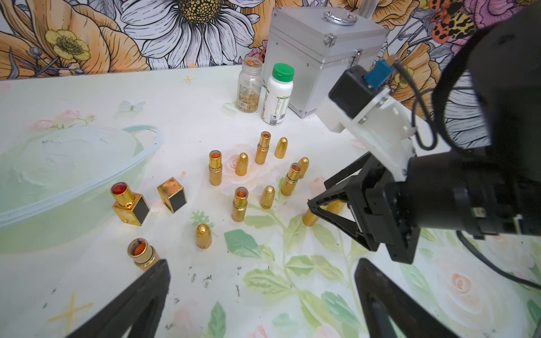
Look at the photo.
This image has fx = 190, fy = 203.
Looking at this photo, what's the depth of the surface at (465, 288)?
1) 166 mm
2) 439 mm
3) 270 mm
4) 102 mm
3

Does the camera see the surface at (296, 139) at a greater distance than the surface at (405, 17)?
1) Yes
2) No
2

Say which is more distant from the camera: the surface at (257, 19) or the surface at (78, 281).
1) the surface at (78, 281)
2) the surface at (257, 19)
2

Tell me which of the surface at (78, 15) and the surface at (274, 255) sits nearer to the lens.
1) the surface at (274, 255)
2) the surface at (78, 15)
1

Now find how far the surface at (274, 255) is from the surface at (257, 19).
1) 144 mm
2) 287 mm
3) 572 mm
3

Based on this photo, what's the distance between the surface at (78, 15) and the surface at (296, 139)?
1) 267 mm
2) 488 mm
2

